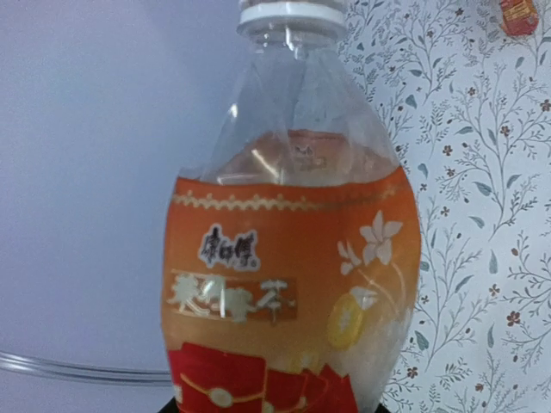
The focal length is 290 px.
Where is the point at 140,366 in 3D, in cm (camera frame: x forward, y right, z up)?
(58.9, -32.1, -39.7)

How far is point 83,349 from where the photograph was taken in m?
0.514

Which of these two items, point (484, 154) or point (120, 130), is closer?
point (484, 154)

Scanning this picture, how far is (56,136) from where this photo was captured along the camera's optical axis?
0.474 m

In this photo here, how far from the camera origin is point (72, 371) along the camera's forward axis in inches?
18.81

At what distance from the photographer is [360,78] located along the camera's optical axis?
0.570 meters

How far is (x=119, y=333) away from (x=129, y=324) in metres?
0.034

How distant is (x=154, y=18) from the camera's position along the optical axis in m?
0.555

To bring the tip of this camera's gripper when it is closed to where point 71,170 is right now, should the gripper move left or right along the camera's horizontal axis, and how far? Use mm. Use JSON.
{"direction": "left", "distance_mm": 408}

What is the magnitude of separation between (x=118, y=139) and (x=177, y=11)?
0.346 metres

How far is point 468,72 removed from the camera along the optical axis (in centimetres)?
36.2

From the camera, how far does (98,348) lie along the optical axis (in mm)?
534

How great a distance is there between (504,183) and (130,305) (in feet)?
2.380

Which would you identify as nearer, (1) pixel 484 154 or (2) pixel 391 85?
(1) pixel 484 154

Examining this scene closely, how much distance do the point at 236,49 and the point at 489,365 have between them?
81.0 centimetres

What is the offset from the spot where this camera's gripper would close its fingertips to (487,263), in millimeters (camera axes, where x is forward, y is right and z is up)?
(206, 273, -26)

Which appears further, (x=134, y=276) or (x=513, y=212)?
(x=134, y=276)

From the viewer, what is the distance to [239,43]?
0.679 metres

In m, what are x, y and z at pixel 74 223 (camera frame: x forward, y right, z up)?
(0.507, -0.406, -0.042)

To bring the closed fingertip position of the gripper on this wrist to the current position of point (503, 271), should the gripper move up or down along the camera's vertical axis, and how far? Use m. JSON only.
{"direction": "down", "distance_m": 0.033}

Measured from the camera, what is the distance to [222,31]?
65.1 cm

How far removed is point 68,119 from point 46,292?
36.7 centimetres

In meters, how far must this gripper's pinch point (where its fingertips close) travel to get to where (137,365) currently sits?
0.682

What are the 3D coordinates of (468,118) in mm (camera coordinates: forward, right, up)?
(357, 290, 125)

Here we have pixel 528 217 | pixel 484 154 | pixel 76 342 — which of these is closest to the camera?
pixel 528 217

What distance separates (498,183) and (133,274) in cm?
68.5

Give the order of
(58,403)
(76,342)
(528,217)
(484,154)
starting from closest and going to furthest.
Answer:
(528,217), (484,154), (58,403), (76,342)
